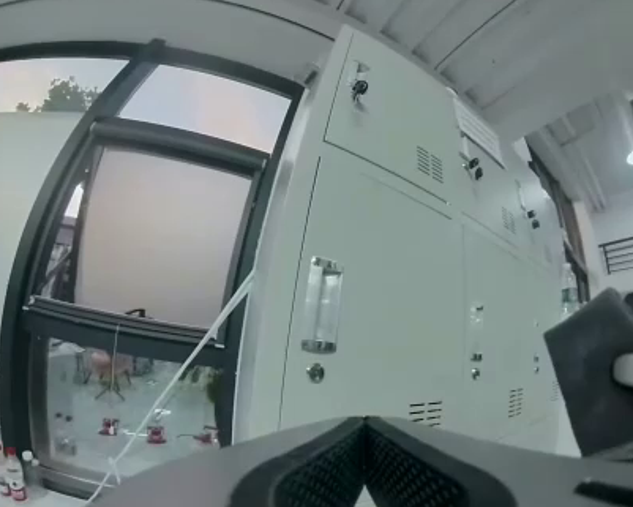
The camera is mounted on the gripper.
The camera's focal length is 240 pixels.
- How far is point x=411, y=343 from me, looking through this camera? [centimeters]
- About 29.2 centimeters.
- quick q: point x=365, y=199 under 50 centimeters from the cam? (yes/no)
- Yes.
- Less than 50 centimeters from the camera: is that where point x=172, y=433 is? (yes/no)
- No.
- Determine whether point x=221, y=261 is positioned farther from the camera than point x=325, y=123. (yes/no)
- Yes.
